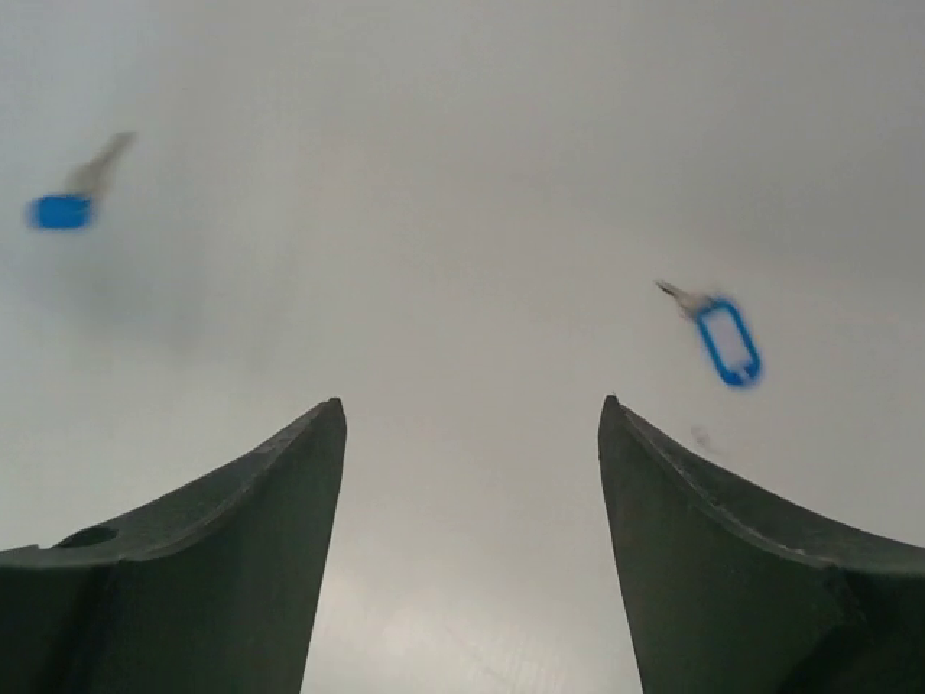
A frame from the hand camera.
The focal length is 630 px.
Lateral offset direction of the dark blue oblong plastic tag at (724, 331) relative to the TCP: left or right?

Right.

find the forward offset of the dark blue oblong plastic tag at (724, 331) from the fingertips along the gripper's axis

13.8 centimetres.

